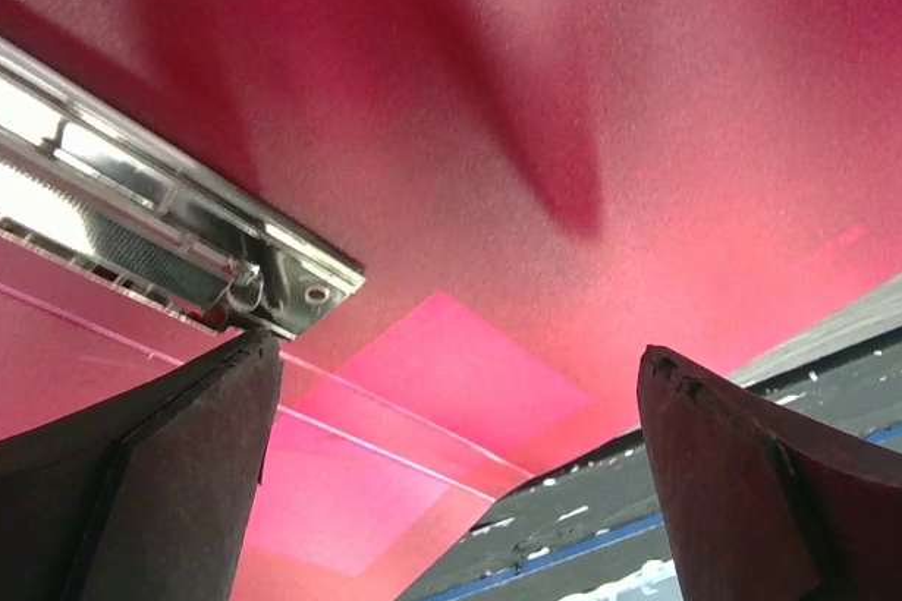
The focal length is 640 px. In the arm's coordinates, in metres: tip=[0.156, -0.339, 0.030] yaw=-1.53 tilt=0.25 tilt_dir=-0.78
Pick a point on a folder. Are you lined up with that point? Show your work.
Folder: pixel (671, 141)
Going straight down, the gripper lands at: (445, 302)
Gap right in the picture: about 0.052 m
Gap up in the picture: about 0.042 m
Picture right, in the arm's axes = (cos(yaw), sin(yaw)) = (cos(-1.53), sin(-1.53)) = (0.041, -0.999)
Picture up, in the arm's axes = (-sin(yaw), cos(yaw)) = (0.999, 0.041)
Move = gap right * picture right + gap up * picture up = 0.052 * (0.041, -0.999) + 0.042 * (0.999, 0.041) = (0.044, -0.050) m
Target = tip + move = (0.156, -0.339) + (0.044, -0.050) = (0.200, -0.389) m
Distance to move = sqrt(0.044^2 + (-0.050)^2) = 0.067 m
Lined up (within 0.02 m)? 0.067 >= 0.02, so no
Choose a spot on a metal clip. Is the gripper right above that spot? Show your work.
Metal clip: pixel (99, 200)
Going straight down, the gripper lands at: (445, 302)
Gap right in the picture: about -0.068 m
Gap up in the picture: about 0.041 m
Picture right, in the arm's axes = (cos(yaw), sin(yaw)) = (cos(-1.53), sin(-1.53)) = (0.041, -0.999)
Picture up, in the arm's axes = (-sin(yaw), cos(yaw)) = (0.999, 0.041)
Move = gap right * picture right + gap up * picture up = -0.068 * (0.041, -0.999) + 0.041 * (0.999, 0.041) = (0.038, 0.070) m
Target = tip + move = (0.156, -0.339) + (0.038, 0.070) = (0.194, -0.269) m
Distance to move = sqrt(0.038^2 + 0.070^2) = 0.080 m
Lined up (within 0.02 m)? 0.080 >= 0.02, so no
